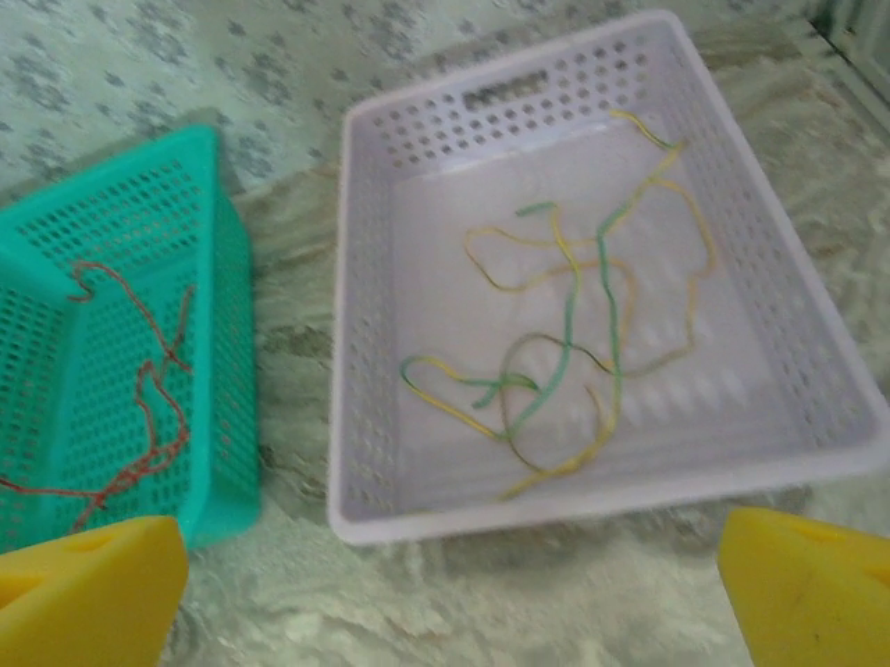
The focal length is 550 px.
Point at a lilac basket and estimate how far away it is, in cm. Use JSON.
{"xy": [365, 320], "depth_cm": 36.4}
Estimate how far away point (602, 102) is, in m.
0.44
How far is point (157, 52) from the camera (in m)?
0.43
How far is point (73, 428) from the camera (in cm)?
46.1
